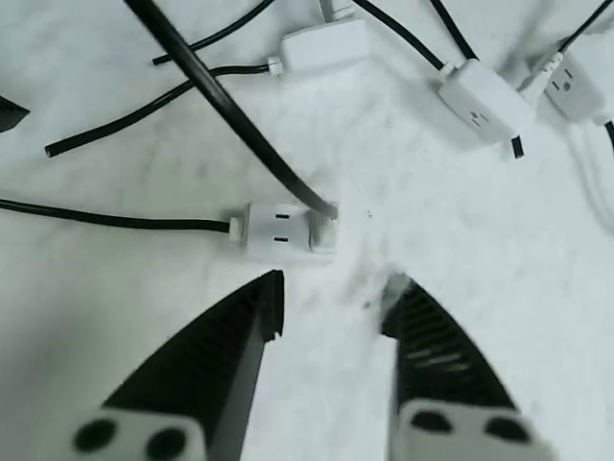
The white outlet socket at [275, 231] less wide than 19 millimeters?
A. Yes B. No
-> B.
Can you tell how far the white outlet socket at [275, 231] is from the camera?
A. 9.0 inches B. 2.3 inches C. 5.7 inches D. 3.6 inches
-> A.
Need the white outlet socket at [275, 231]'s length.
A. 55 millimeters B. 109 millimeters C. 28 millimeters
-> A.
